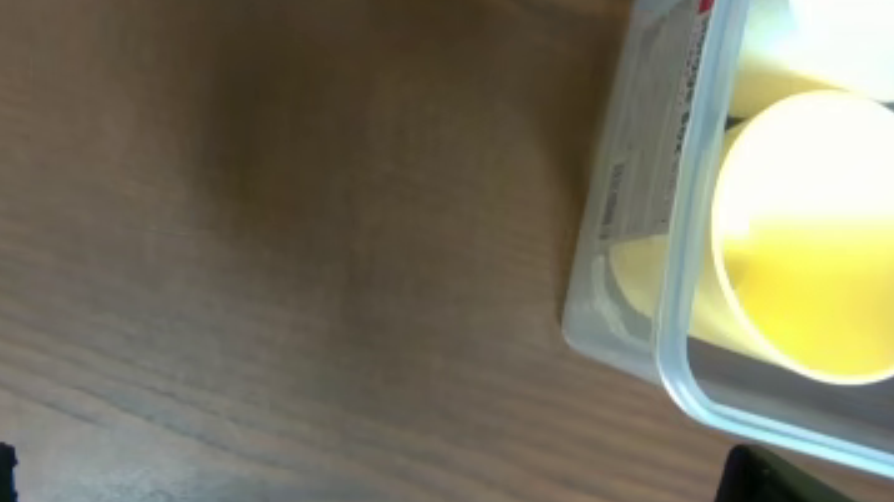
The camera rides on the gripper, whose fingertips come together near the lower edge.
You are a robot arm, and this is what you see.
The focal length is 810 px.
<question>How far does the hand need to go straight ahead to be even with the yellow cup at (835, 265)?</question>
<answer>~14.9 centimeters</answer>
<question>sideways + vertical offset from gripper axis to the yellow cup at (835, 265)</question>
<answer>15.2 centimeters to the right, then 5.8 centimeters down</answer>
